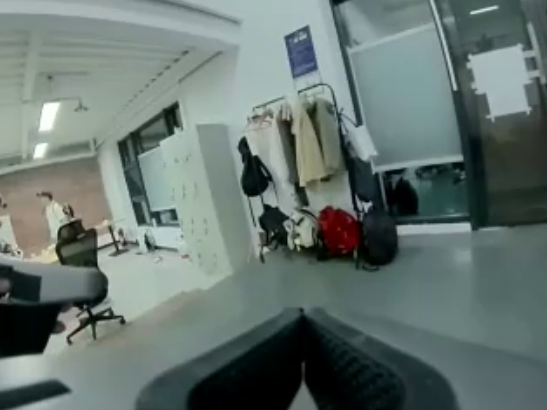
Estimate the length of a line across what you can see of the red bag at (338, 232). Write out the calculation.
True size ≈ 38.2 cm
Opposite edges: (338, 210), (338, 255)
Apparent size = 255 − 210 = 45 px
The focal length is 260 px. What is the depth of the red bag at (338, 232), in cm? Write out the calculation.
Depth = focal length × true size / apparent size = 260 × 38.2 / 45 = 220.7 cm
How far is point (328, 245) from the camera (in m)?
2.152
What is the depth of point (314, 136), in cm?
204.3
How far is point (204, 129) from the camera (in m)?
2.889
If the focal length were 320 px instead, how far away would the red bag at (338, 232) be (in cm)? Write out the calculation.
Depth = focal length × true size / apparent size = 320 × 38.2 / 45 = 271.6 cm
